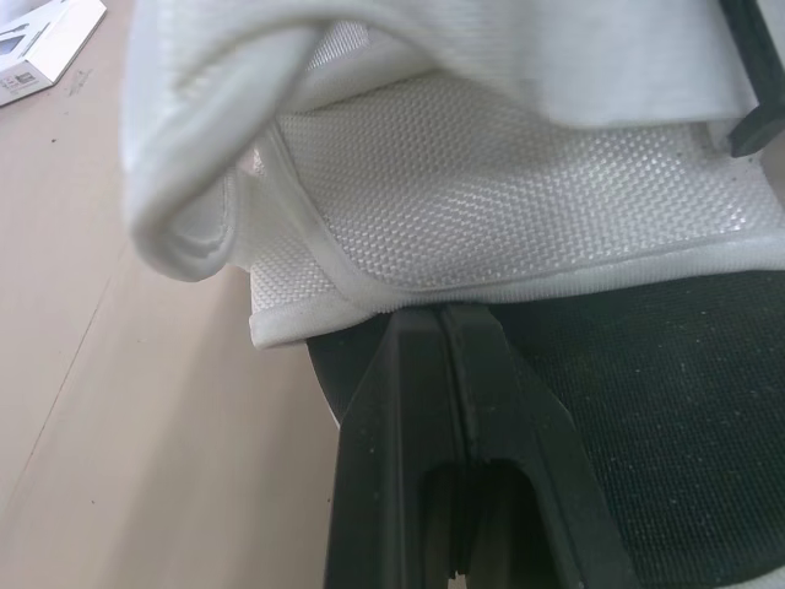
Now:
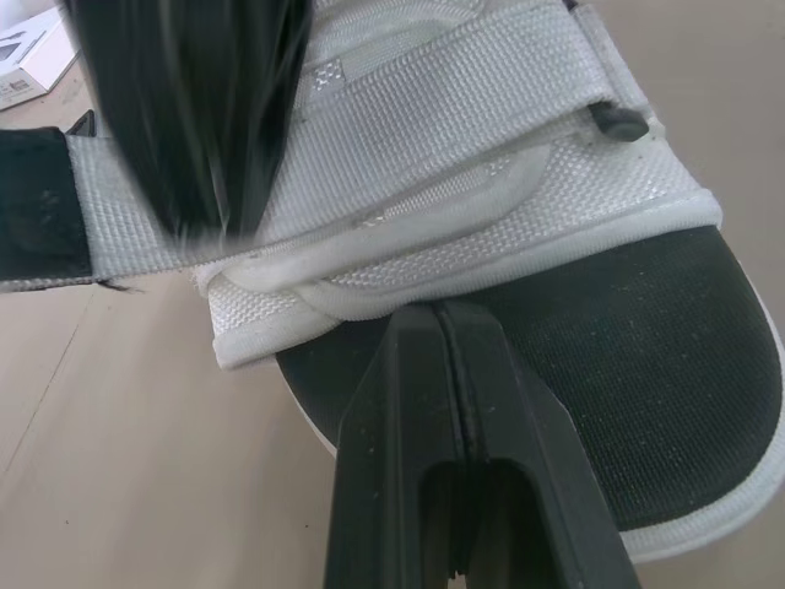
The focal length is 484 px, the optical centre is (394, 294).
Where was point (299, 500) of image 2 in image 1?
[311, 478]
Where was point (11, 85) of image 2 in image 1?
[17, 77]
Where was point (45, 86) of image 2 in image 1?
[51, 78]
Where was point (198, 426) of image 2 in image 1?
[211, 410]
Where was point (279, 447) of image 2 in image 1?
[290, 428]
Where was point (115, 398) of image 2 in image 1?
[130, 384]
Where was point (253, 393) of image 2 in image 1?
[264, 377]
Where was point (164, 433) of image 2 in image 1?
[179, 417]
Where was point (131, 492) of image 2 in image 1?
[149, 474]
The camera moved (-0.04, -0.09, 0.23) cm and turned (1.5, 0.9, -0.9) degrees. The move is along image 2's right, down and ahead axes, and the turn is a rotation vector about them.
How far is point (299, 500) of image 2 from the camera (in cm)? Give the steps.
Match in image 1: (311, 478)
Lens distortion: small
Without the rotation = (311, 478) rotated by (-1.5, -0.9, 0.9) degrees = (299, 492)
Parallax in y = 492 - 500 = -8 px, too small to triangulate
Estimated depth ≈ 11.3 cm
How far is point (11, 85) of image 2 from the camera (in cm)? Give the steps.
Match in image 1: (17, 77)
Lens distortion: small
Without the rotation = (17, 77) rotated by (-1.5, -0.9, 0.9) degrees = (12, 84)
Parallax in x = 12 - 11 = 1 px, too small to triangulate
Estimated depth ≈ 40.0 cm
